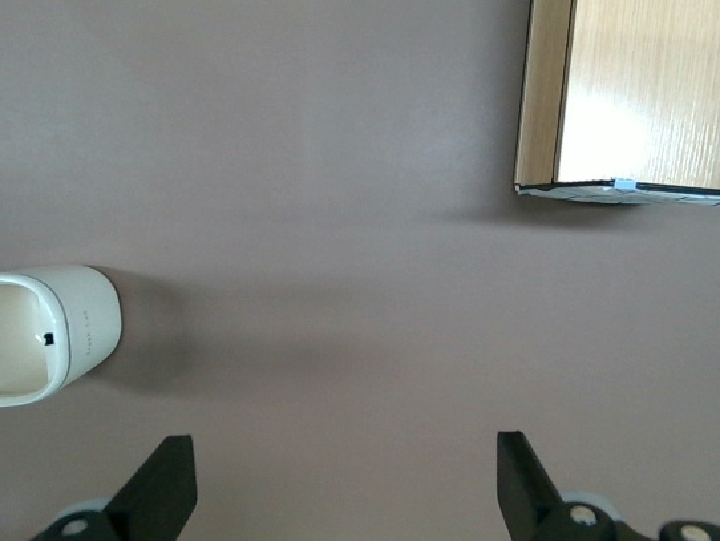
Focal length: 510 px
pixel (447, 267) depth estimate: 24.6 in.
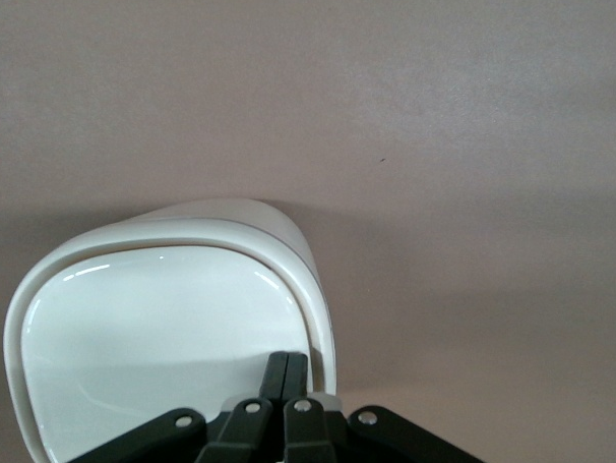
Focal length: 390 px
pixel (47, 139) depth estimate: 10.1 in.
